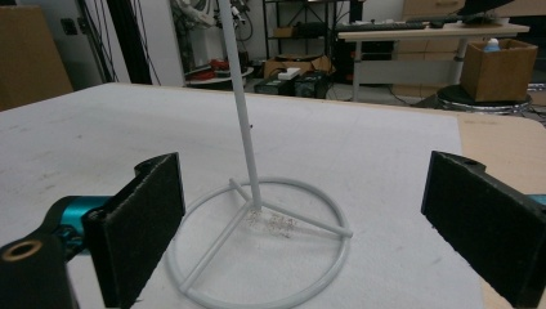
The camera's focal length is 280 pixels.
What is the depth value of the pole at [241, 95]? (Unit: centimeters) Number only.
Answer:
15.9
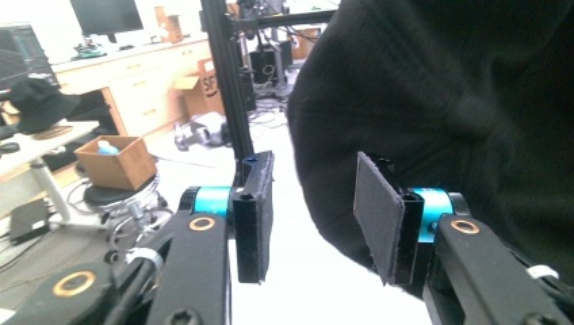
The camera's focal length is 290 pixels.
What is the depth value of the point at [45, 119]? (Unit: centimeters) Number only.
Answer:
129.0
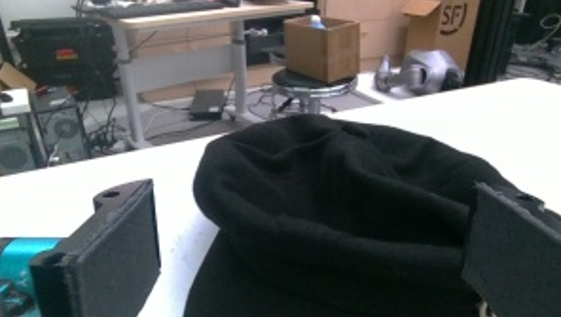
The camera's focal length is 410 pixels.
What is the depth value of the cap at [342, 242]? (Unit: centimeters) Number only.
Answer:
18.2
